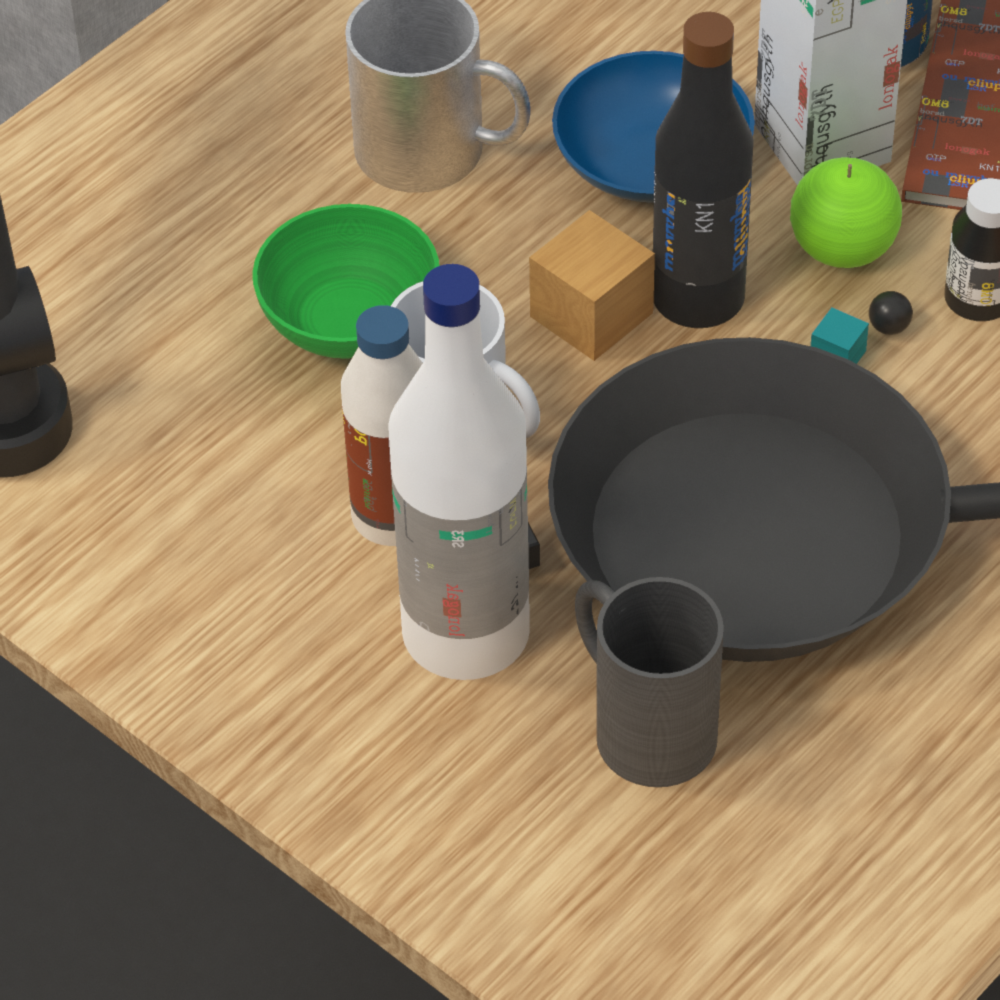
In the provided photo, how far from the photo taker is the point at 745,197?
212.0 centimetres

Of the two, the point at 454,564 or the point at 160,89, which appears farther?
the point at 160,89

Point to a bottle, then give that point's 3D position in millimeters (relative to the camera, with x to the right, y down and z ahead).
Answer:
(702, 185), at (123, -191, 2092)

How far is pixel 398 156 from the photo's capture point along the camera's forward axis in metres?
2.25

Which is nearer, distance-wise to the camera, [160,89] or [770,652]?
[770,652]

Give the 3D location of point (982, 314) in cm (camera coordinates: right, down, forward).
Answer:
(30.7, -11.8, 218.7)

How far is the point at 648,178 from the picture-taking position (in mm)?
2271

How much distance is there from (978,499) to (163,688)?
0.49 metres

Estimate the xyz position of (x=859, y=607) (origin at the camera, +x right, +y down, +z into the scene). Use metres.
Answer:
(0.214, 0.064, 2.045)

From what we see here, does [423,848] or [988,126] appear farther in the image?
[988,126]

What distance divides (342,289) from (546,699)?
1.141 feet

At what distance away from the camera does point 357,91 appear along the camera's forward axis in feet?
7.31

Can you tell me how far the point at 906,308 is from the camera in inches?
85.37

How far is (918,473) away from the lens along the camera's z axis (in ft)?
6.82

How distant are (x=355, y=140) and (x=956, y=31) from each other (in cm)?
42.0

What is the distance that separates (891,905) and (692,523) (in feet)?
0.95

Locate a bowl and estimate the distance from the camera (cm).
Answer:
(337, 272), 221.8 cm

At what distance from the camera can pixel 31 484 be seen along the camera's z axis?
2.12 meters

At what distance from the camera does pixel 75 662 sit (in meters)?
2.04
